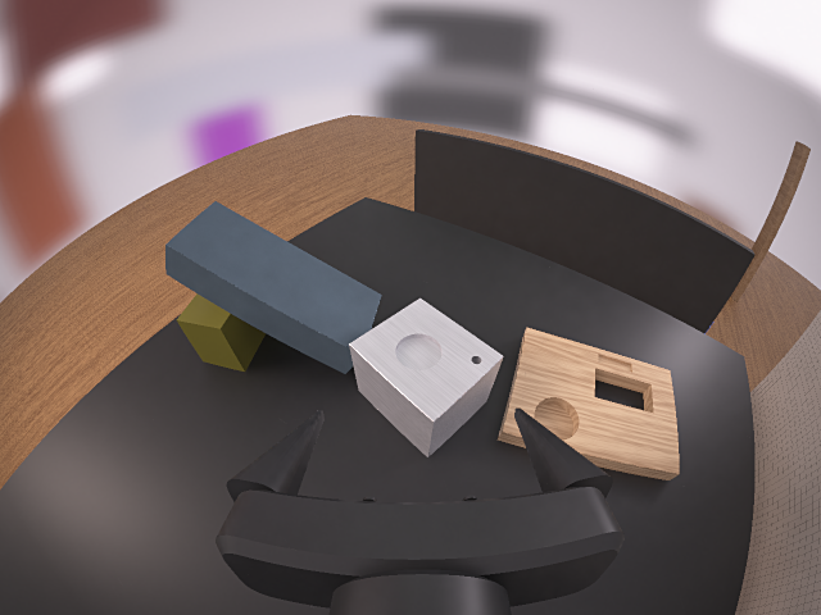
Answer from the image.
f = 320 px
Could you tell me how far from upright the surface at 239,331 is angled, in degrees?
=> About 0°
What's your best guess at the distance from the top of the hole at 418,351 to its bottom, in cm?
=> About 0.4 centimeters
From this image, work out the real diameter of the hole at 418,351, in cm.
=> About 3.7 centimeters
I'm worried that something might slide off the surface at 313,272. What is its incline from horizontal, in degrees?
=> About 32°
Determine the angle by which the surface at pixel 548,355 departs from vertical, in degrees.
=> About 90°
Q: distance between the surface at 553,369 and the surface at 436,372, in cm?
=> About 14.3 centimeters
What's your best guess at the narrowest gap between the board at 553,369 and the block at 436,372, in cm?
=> About 2.0 centimeters
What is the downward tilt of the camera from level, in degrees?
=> About 44°
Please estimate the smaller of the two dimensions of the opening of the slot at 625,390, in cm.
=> About 3.9 centimeters
